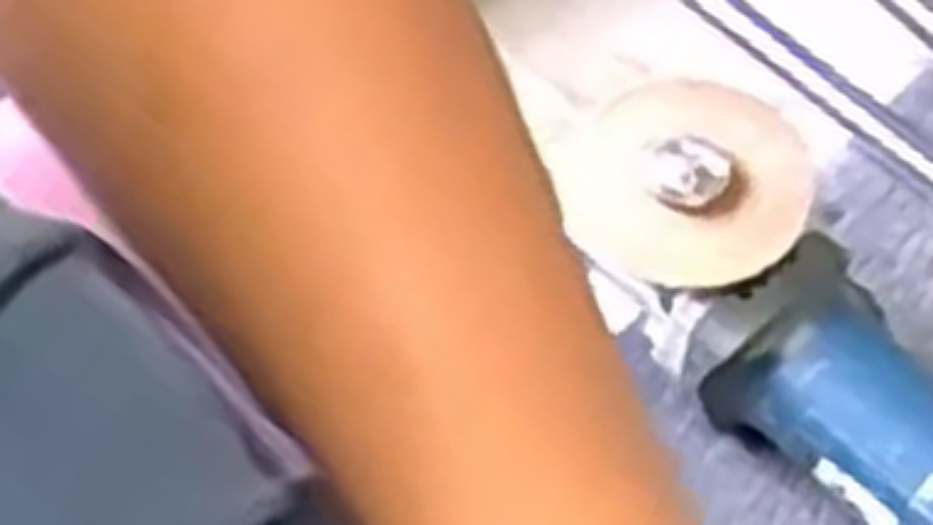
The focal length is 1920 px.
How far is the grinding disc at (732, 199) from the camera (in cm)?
71.4
